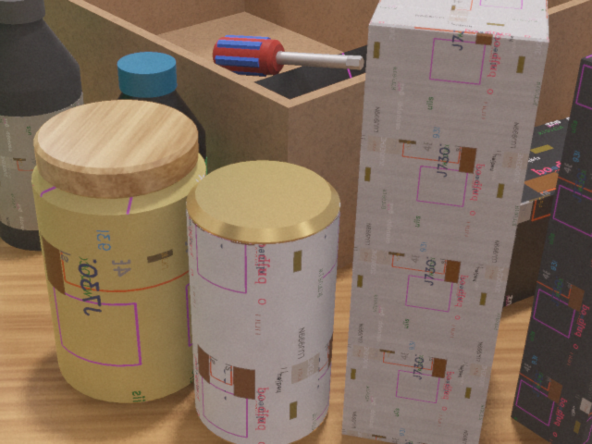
[INFO] lens-to-can at [263, 300] distance: 38.1 cm.
[INFO] point [287, 424] z distance from camera: 42.1 cm.
[INFO] the screwdriver at [271, 56] distance from viewpoint: 66.4 cm.
[INFO] d(point [96, 89], the screwdriver at [271, 56]): 12.8 cm.
[INFO] point [196, 225]–the jar at [118, 245] distance: 4.3 cm.
[INFO] est. distance point [182, 308] to the can at [263, 300]: 6.6 cm.
